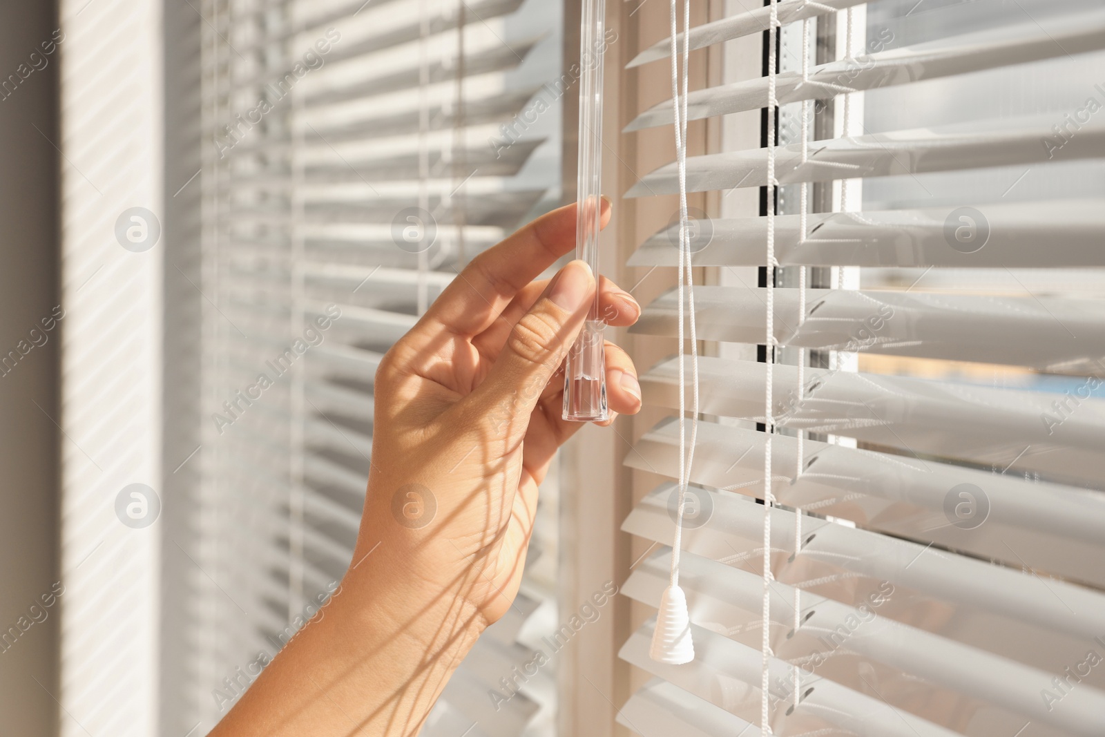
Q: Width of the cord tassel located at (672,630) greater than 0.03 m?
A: no
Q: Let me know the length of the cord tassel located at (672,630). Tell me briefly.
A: Estimated 0.033 m.
